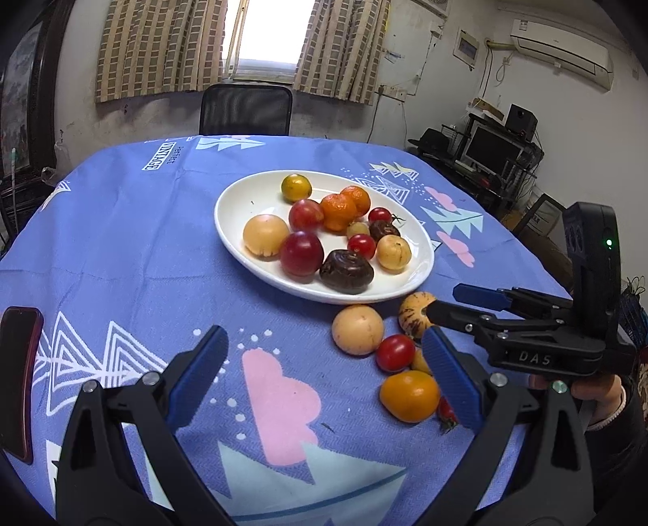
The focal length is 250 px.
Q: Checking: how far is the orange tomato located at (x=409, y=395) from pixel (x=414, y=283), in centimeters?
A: 10.6 cm.
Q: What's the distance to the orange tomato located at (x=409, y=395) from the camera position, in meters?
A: 0.135 m.
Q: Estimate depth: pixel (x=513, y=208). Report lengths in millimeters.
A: 1203 mm.
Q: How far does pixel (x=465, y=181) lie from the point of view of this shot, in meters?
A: 1.213 m.
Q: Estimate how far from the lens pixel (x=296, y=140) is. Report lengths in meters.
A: 0.581 m.
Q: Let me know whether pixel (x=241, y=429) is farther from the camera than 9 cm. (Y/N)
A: Y.
